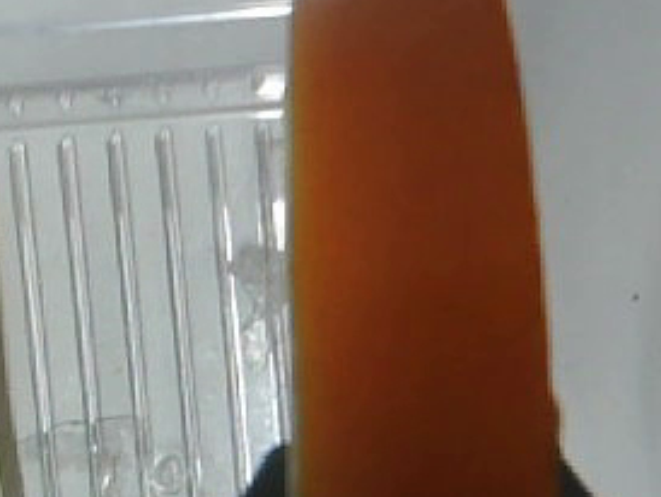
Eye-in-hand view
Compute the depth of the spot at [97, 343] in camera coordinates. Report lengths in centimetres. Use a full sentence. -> The camera is separated from the spot at [97, 343] by 28 cm.
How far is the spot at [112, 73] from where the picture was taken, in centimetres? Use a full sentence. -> Relative to the camera, the spot at [112, 73] sits at a depth of 27 cm.
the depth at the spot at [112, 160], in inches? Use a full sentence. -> The camera sees the spot at [112, 160] at a depth of 11 in.
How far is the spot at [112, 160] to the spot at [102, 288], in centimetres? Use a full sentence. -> The direct distance between the spot at [112, 160] and the spot at [102, 288] works out to 3 cm.
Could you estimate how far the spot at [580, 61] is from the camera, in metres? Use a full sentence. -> The estimated depth of the spot at [580, 61] from the camera is 0.26 m.
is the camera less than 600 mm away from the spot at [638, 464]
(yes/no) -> Yes.
